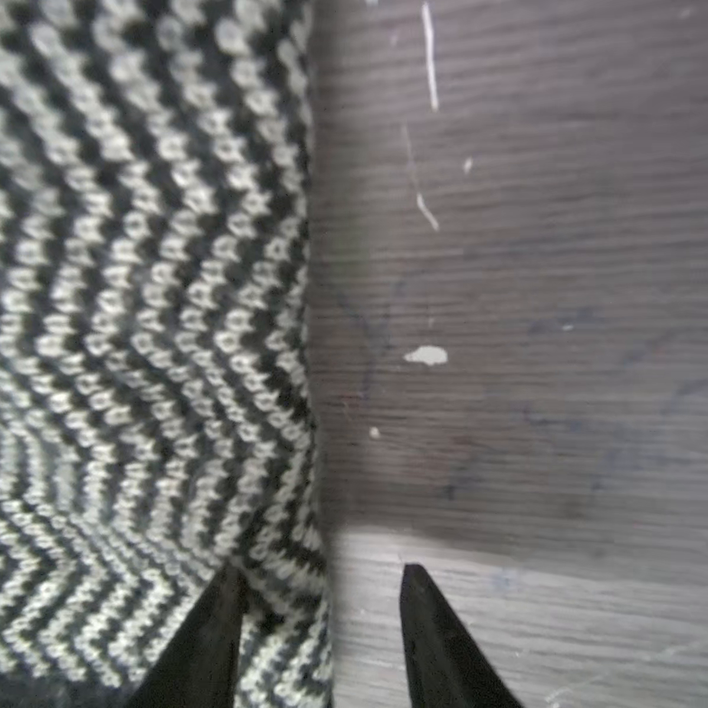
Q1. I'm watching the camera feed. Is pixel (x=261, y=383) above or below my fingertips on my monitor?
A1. above

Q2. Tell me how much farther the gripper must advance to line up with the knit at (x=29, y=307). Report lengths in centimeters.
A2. 0.9

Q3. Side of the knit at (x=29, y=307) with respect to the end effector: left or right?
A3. left

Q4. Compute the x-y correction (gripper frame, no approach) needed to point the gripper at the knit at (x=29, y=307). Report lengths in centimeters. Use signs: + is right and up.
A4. [-6.0, 6.1]

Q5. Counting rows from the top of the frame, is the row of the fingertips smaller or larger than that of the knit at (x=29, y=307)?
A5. larger

